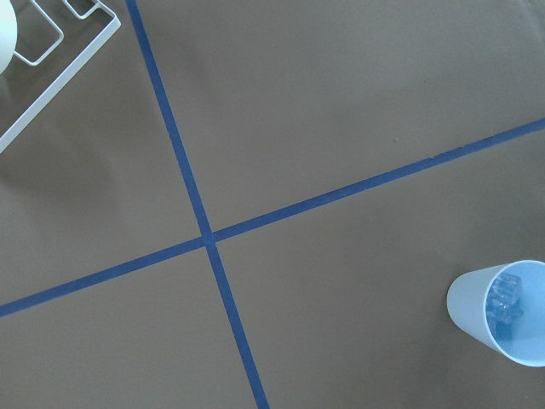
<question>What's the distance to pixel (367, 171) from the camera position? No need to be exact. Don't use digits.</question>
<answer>Thirty-nine centimetres</answer>
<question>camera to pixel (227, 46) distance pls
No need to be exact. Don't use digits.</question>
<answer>Forty centimetres</answer>
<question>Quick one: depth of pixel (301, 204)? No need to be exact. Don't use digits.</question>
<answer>Thirty-eight centimetres</answer>
